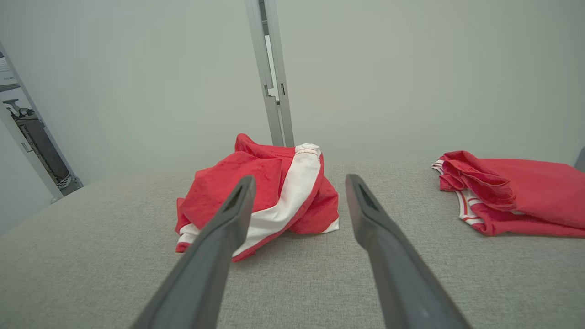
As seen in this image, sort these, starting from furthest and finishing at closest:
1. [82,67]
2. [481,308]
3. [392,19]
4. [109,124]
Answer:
[109,124]
[82,67]
[392,19]
[481,308]

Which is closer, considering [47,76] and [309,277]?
[309,277]

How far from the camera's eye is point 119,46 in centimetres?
72.9

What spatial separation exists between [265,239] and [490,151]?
2.691 ft

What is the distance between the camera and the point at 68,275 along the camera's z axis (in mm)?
280

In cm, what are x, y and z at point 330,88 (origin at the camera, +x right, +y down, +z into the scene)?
(11.9, -22.8, 69.5)

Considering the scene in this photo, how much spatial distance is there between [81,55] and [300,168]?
38.29 inches

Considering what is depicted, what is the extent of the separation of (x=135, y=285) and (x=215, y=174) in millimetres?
160

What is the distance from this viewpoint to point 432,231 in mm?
265

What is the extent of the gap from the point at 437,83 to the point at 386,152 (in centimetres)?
24.7

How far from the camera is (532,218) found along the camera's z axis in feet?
0.797

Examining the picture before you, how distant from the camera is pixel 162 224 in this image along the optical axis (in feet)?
1.134

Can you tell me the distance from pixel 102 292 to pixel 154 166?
75.9 cm

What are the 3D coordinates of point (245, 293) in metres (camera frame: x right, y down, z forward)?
(-0.046, 0.133, 0.227)

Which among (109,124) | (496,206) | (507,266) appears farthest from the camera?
(109,124)

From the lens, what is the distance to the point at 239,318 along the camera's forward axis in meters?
0.208

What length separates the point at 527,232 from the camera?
0.239m

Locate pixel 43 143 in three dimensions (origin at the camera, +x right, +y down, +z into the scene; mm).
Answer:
(-1074, -83, 925)

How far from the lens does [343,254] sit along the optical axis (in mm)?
252

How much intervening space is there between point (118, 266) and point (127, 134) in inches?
30.07

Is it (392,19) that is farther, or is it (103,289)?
(392,19)

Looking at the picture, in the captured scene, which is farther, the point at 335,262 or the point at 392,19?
the point at 392,19

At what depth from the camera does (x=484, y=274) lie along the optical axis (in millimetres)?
211
